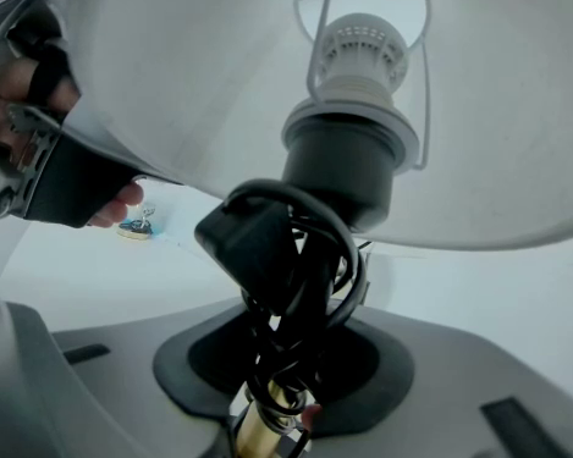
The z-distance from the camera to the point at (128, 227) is 68 centimetres.
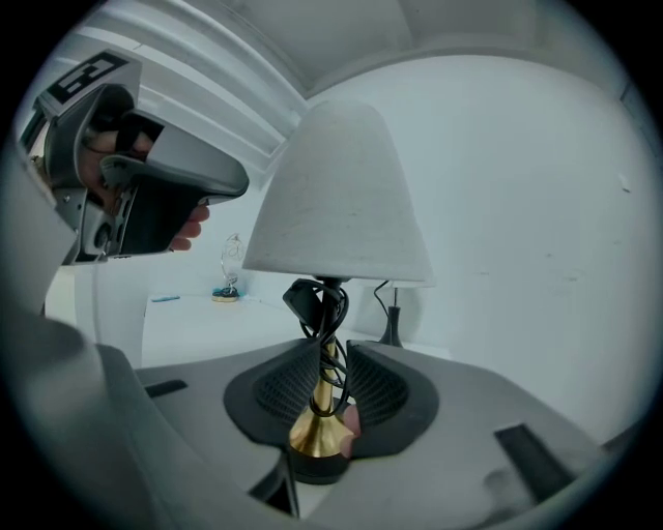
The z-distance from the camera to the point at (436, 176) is 48 centimetres.
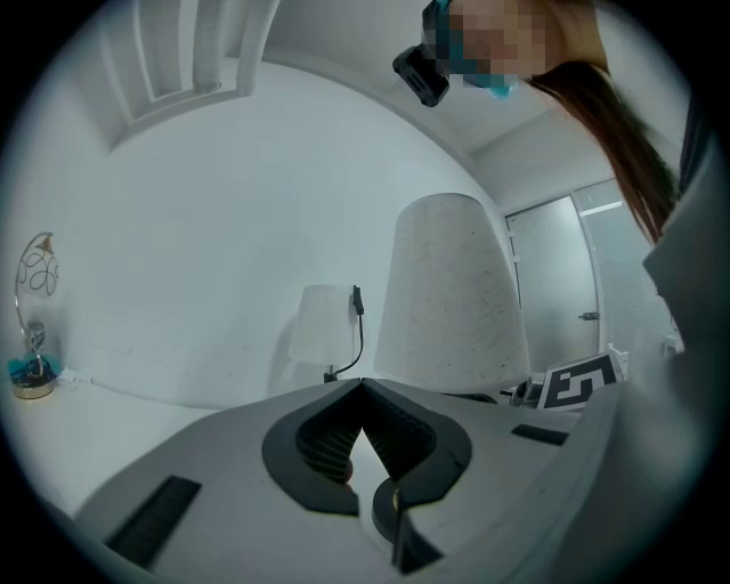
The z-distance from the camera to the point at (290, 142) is 53 centimetres.
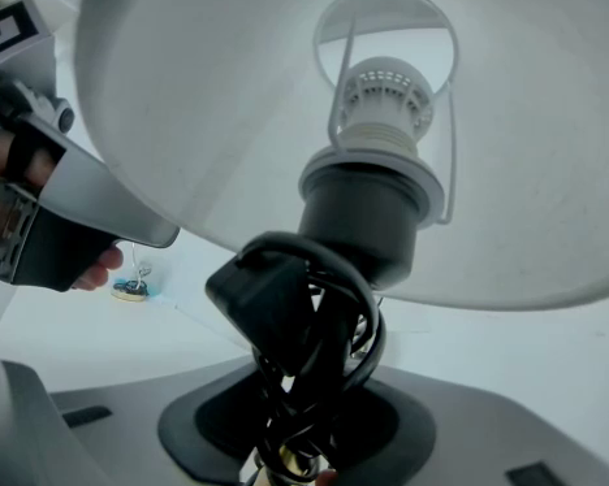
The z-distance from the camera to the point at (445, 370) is 34 centimetres.
